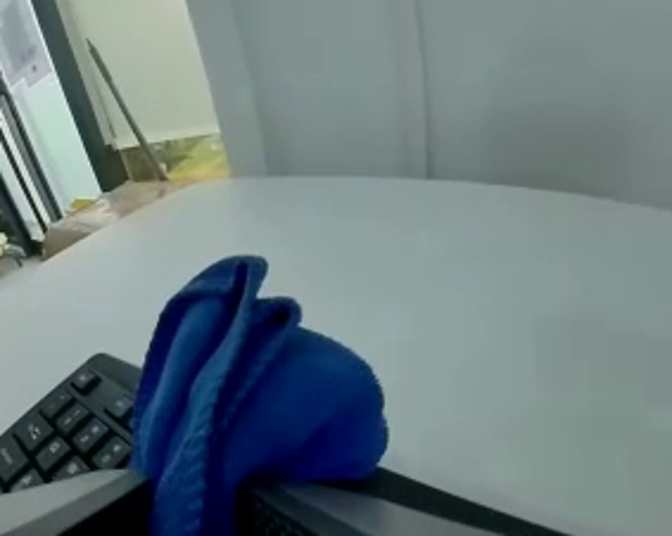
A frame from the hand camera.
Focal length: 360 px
Do you think the blue cloth at pixel (233, 399) or the point at (502, 269) is closer to the camera? Answer in a sentence.
=> It's the blue cloth at pixel (233, 399).
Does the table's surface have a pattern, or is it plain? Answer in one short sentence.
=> The table's surface is plain, with no pattern.
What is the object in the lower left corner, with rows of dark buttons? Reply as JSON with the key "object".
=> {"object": "keyboard"}
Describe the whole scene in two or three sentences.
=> A gripper at the bottom of the view is holding a bunched-up blue cloth over a plain white table. Part of a black keyboard shows beside it on the left. Behind the table is a pale grey panel, with some clutter in the background at the upper left.
